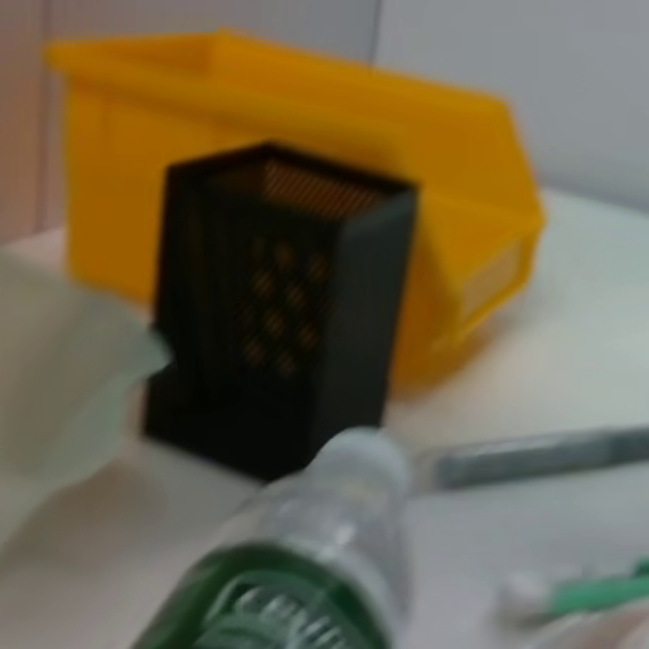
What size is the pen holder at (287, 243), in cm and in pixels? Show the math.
Physical size ≈ 13.0 cm
Edge pixels: (247, 473), (298, 152)
Size in the image = √((298 - 247)² + (473 - 152)²) = 325 px
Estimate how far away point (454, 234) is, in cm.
59.9
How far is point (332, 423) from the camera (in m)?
0.412
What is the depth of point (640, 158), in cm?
93.2
